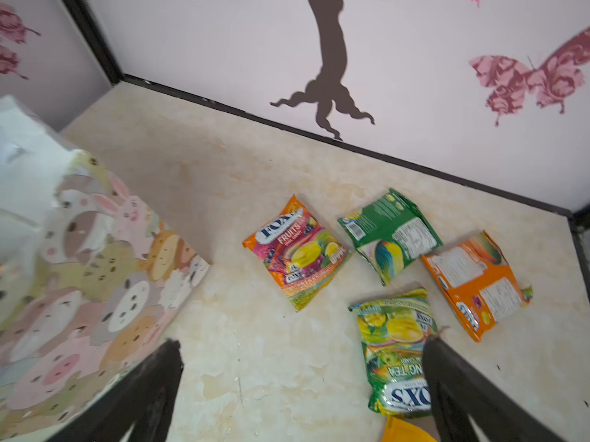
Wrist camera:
The camera depth at the orange chips pack at (471, 270) is 0.42 m.
Measured sideways from the fingers, the position of the orange chips pack at (471, 270) is 0.28 m to the right.
In this image, the depth of the Spring Tea packet at (397, 323) is roughly 0.37 m.
Compared with the jaws, the Spring Tea packet at (397, 323) is off to the right.
